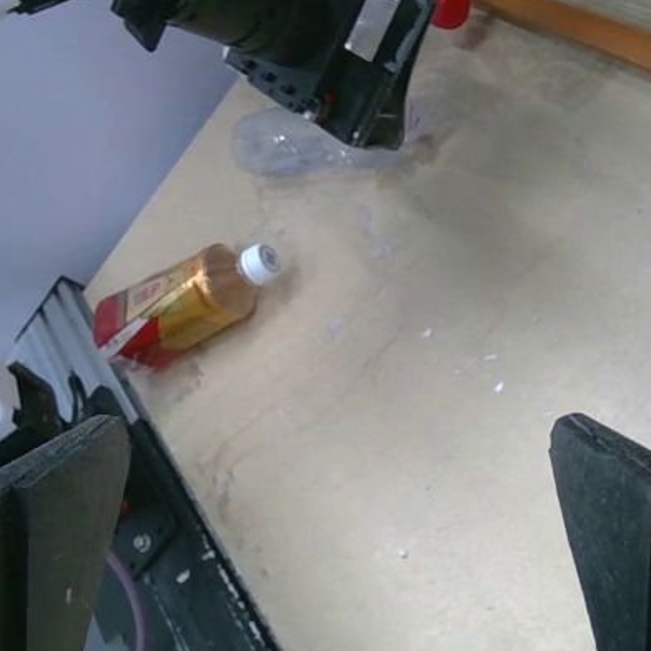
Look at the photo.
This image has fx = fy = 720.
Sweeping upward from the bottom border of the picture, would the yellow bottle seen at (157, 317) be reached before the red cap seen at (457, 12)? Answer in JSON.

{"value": "yes"}

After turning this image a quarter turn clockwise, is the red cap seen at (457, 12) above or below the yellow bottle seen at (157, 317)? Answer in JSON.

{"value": "below"}

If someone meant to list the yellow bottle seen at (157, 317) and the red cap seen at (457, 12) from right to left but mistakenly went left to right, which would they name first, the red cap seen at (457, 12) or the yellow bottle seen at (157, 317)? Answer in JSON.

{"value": "the yellow bottle"}

